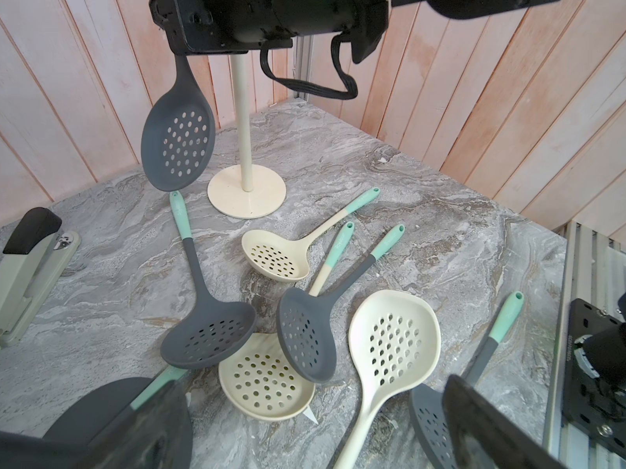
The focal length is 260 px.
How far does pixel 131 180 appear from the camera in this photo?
1.516 feet

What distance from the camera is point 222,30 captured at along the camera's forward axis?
0.591 feet

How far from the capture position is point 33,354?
28.4cm

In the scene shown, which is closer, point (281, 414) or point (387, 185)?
point (281, 414)

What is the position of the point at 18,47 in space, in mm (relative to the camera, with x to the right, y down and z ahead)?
(-369, -220, 336)

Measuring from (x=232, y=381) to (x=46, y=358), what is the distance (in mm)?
210

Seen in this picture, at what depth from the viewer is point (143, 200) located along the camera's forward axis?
43.7 cm

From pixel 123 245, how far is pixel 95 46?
28.0 cm

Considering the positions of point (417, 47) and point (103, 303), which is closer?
point (103, 303)

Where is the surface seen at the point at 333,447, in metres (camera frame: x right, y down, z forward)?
(0.022, 0.205, 0.266)

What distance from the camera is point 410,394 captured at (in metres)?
0.273

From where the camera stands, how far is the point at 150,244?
0.386 metres

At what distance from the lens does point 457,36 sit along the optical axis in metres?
0.518

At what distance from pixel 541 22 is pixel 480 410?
0.627 m

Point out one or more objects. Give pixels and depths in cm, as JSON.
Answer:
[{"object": "stapler", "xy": [26, 260], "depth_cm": 30.4}]

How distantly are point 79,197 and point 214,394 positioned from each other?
1.228 ft

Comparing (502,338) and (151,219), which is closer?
(502,338)

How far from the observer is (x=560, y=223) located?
0.567 meters
